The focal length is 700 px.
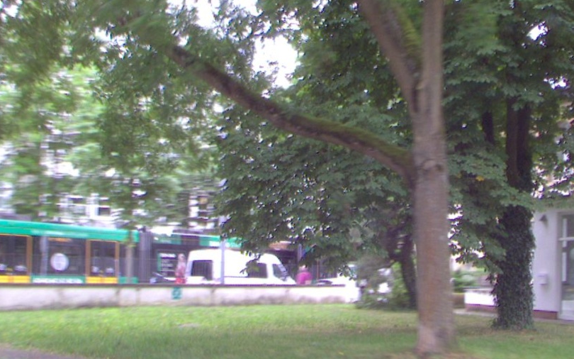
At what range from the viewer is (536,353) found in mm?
10378

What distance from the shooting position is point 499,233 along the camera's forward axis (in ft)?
49.1

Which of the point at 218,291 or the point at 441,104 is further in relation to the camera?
the point at 218,291

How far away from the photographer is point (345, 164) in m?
12.7

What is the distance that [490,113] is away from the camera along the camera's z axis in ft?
53.6

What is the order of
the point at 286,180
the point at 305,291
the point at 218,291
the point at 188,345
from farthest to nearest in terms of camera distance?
1. the point at 305,291
2. the point at 218,291
3. the point at 286,180
4. the point at 188,345

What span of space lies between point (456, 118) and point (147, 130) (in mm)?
6176

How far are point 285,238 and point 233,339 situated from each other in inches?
91.7

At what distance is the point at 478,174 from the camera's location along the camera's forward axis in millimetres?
13009

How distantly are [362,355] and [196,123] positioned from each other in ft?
24.4

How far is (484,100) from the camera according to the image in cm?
1506

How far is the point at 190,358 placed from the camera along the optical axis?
9.19 metres

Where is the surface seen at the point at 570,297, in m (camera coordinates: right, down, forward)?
(9.46, 3.77, 22.69)

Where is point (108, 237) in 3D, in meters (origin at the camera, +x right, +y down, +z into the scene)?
(-7.87, 2.48, 30.97)

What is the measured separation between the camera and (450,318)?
8637 mm

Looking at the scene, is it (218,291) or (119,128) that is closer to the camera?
(119,128)

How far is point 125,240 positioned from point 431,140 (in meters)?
19.6

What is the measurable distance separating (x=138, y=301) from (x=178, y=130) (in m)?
8.96

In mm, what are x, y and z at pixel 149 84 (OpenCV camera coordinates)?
(-1784, -1170, 9271)

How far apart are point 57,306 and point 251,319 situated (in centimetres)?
573

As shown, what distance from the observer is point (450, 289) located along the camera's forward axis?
873 cm

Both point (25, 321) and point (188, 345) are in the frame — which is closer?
point (188, 345)

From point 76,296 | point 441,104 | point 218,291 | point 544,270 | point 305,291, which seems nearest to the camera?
point 441,104
